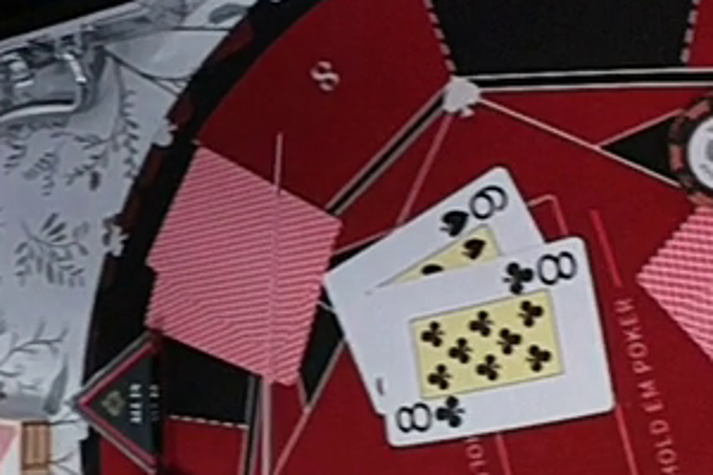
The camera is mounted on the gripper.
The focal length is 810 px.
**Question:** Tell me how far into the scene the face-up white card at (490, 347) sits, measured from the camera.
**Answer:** Approximately 285 millimetres

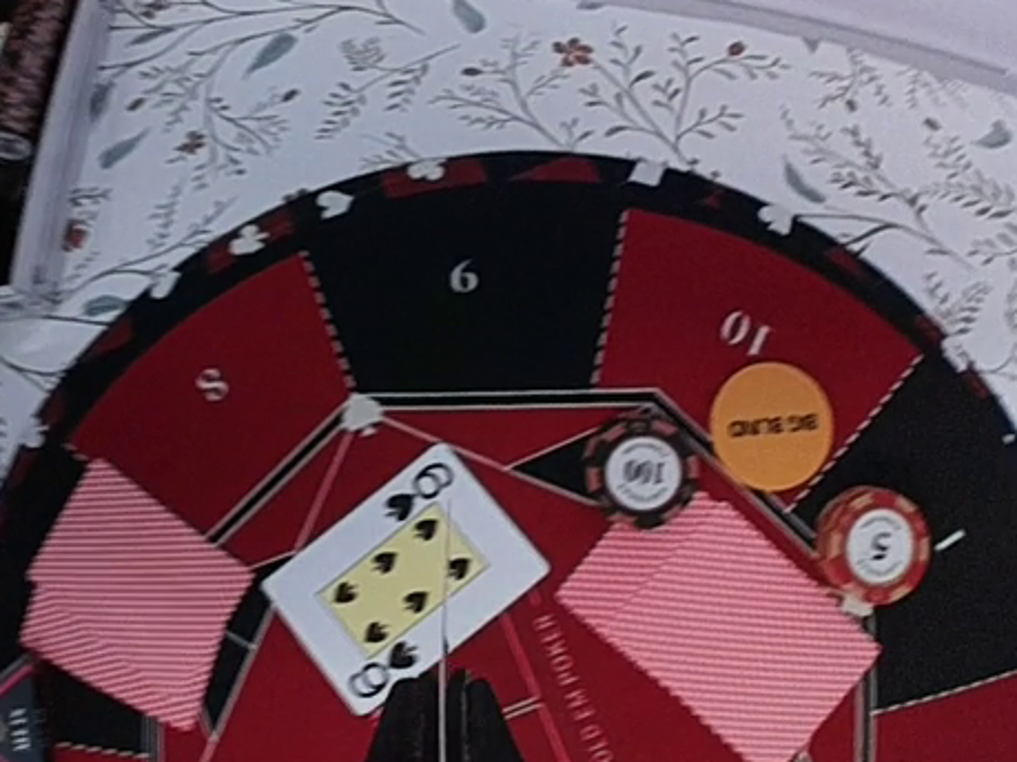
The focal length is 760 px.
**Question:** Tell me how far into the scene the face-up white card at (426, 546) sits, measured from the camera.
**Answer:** Approximately 267 millimetres

